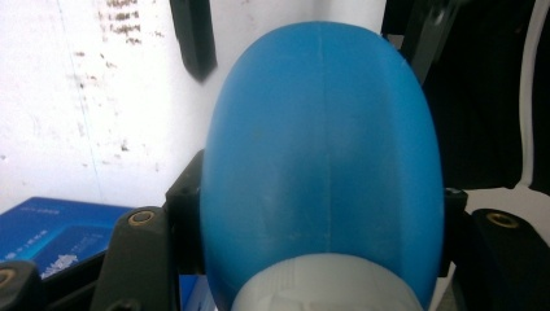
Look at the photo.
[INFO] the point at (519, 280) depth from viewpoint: 0.053 m.
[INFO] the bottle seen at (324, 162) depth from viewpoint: 0.063 m.
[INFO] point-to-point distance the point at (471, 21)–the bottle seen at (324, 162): 0.376 m.
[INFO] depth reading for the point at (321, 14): 0.250 m.
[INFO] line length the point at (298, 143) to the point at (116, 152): 0.315 m.
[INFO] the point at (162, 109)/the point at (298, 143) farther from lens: The point at (162, 109).
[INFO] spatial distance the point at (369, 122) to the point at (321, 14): 0.221 m.
